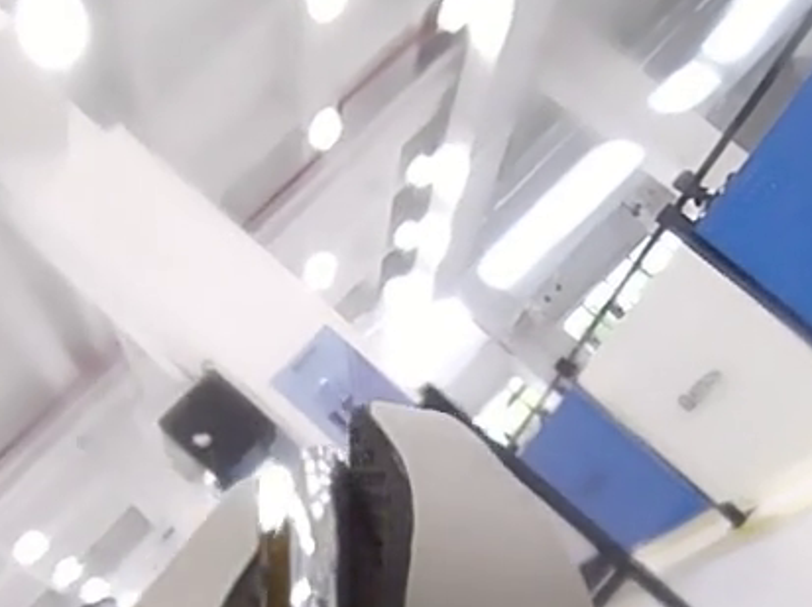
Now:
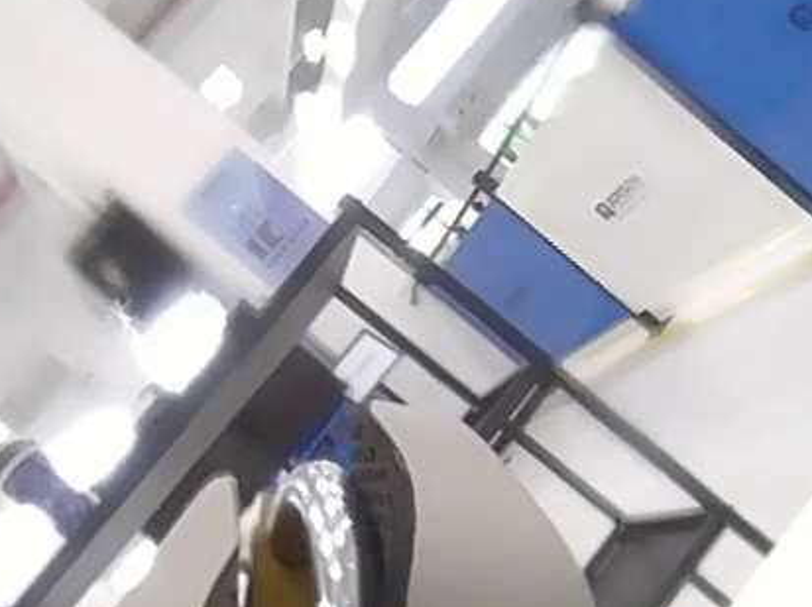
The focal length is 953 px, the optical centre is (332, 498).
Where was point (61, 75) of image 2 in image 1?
[171, 254]
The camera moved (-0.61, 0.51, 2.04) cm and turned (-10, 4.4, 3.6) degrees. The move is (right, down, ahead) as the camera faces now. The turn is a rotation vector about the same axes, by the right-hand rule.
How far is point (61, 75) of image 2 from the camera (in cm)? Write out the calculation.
Same point in image 1: (171, 254)
Lens distortion: small
Without the rotation = (171, 254) rotated by (10, -4.4, -3.6) degrees = (60, 75)
Parallax in x = 60 - 61 = -1 px, too small to triangulate
Depth ≈ 299.8 cm
